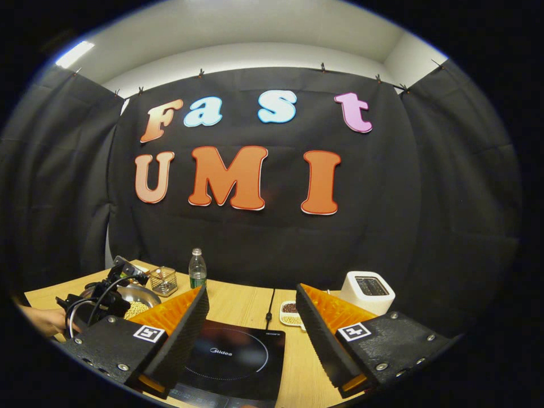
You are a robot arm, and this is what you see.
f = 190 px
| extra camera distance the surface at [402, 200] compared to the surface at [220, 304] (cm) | 16.8 |
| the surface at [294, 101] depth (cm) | 77.5 |
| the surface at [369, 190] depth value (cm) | 76.8 |
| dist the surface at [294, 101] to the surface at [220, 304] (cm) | 106.5 |
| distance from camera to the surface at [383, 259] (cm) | 77.8 |
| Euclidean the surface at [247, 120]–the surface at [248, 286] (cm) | 88.5 |
